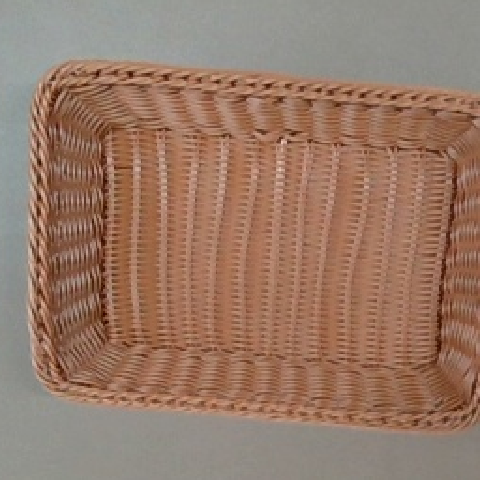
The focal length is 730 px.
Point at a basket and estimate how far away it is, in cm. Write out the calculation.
Position in the image: (263, 246)
Opposite edges: (251, 415), (281, 76)
Apparent span = √((281 - 251)² + (415 - 76)²) = 340 px
Real span ≈ 24.1 cm
Distance = focal length × real span / apparent span = 730 × 24.1 / 340 = 51.7 cm
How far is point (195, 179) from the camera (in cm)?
56.6
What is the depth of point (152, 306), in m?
0.584
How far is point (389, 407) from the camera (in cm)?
54.8
